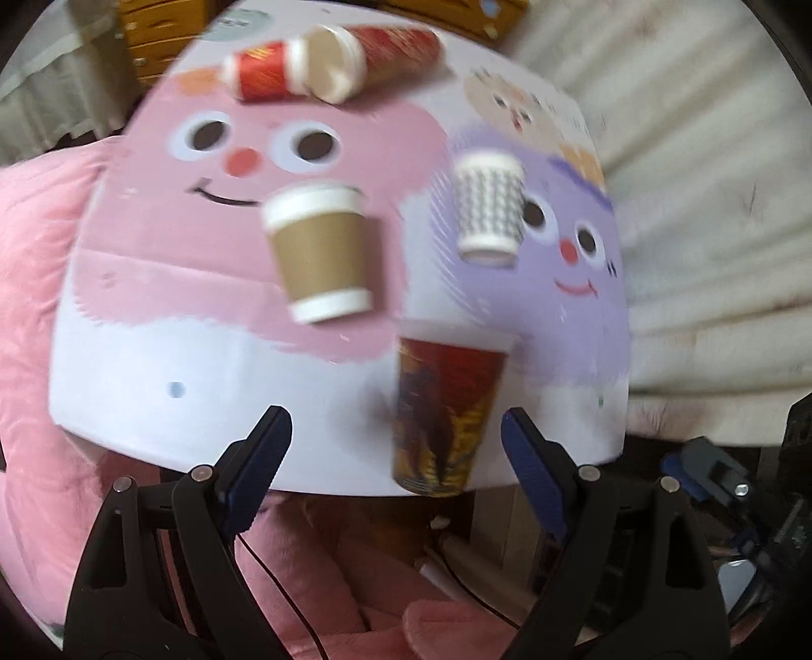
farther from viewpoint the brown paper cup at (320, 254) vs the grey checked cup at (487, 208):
grey checked cup
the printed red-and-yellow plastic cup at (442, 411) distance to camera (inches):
7
